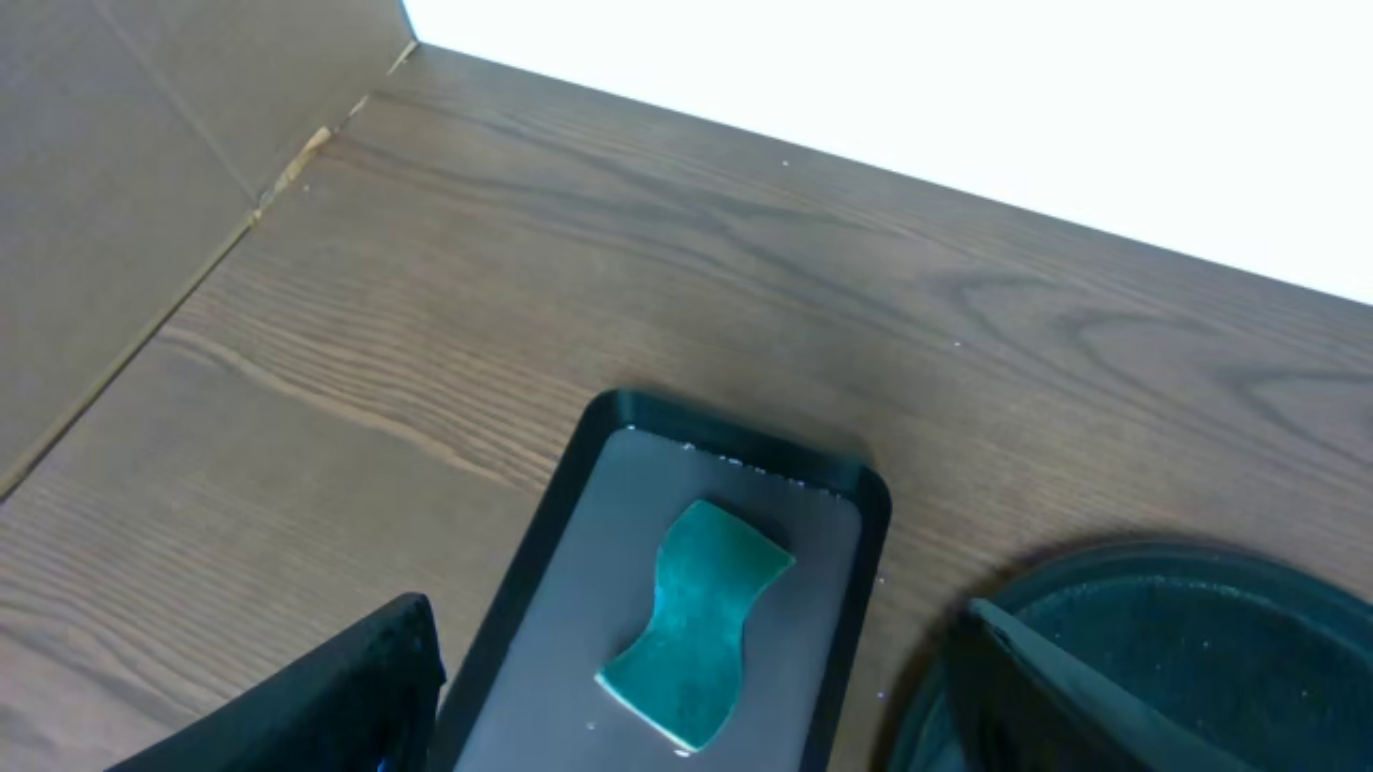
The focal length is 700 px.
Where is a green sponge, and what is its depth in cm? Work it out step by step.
Location: (674, 676)
Edges: (650, 722), (746, 526)
Size in pixels = √((746 − 650)² + (722 − 526)²) = 218 px
Physical size ≈ 11.4 cm
Depth = focal length × physical size / size in pixels = 700 × 11.4 / 218 = 36.6 cm
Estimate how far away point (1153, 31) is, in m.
0.400
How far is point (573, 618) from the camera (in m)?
0.401
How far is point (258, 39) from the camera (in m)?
0.503
